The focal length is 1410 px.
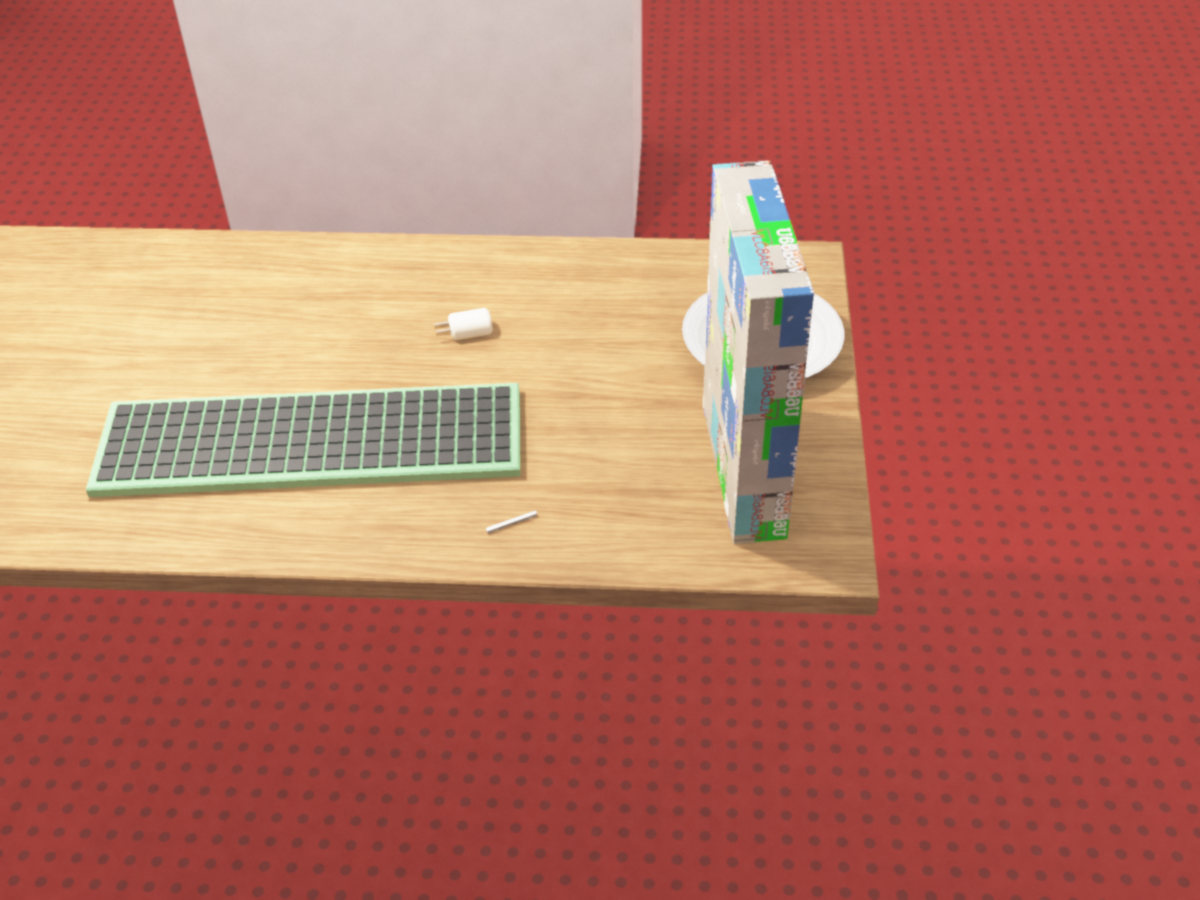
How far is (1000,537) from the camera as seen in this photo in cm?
238.2

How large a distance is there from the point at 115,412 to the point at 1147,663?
157.9cm

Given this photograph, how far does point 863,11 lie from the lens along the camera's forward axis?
12.097 feet

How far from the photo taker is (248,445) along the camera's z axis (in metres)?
1.441

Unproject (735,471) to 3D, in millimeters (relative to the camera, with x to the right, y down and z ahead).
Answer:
(125, 20, 1301)

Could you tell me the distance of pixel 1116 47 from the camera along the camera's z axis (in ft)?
11.578

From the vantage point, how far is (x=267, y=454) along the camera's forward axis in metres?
1.434

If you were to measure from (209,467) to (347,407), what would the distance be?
0.155 meters

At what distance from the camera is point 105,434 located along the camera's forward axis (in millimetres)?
1462

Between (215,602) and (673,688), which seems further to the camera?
(215,602)

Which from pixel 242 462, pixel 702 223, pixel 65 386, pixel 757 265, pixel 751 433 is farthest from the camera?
pixel 702 223

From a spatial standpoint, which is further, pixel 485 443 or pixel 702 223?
pixel 702 223

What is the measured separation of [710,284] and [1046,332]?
159.4 centimetres

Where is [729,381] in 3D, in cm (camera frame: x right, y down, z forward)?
(11.9, -6.3, 129.1)

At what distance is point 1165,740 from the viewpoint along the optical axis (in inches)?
82.36

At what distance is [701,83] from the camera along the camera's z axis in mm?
3448

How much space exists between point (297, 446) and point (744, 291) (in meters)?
0.523
